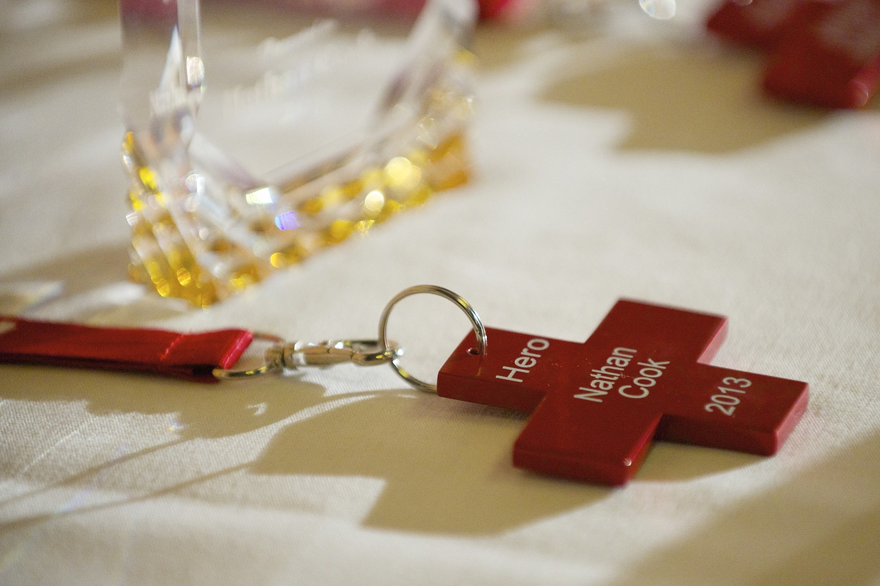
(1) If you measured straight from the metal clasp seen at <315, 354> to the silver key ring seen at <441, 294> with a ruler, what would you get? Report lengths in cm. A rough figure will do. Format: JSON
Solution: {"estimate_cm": 3}
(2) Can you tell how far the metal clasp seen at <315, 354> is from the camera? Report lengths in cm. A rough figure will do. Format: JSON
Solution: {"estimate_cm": 30}
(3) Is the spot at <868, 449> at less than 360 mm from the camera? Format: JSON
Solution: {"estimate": true}
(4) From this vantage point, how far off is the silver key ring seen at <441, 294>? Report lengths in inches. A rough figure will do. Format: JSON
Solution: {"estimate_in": 11}
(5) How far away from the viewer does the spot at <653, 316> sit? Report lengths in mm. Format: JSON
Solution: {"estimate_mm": 303}
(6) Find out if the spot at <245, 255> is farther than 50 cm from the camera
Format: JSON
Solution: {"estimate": false}
